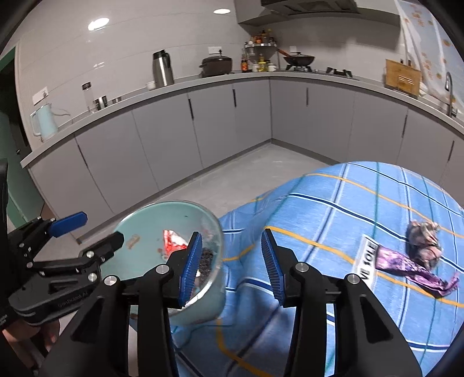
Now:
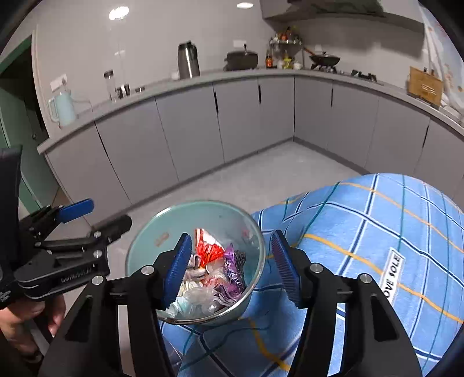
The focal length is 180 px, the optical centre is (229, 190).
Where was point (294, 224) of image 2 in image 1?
[259, 219]
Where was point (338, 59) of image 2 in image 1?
[312, 57]
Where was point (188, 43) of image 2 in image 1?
[162, 51]
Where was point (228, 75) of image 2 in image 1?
[203, 81]
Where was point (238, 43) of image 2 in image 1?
[213, 49]
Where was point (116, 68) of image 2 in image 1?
[93, 80]
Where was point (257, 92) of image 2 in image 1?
[232, 96]
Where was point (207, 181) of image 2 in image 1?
[187, 189]
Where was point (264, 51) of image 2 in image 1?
[239, 55]
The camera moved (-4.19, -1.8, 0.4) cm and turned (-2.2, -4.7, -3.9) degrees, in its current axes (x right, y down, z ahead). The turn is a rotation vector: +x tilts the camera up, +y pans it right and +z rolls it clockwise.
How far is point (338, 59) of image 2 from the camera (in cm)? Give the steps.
In image 1: (312, 57)
Lens distortion: too large to triangulate
Estimated depth ≈ 108.5 cm
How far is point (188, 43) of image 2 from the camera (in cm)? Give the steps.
In image 1: (162, 51)
Lens distortion: too large to triangulate
Estimated depth ≈ 81.3 cm
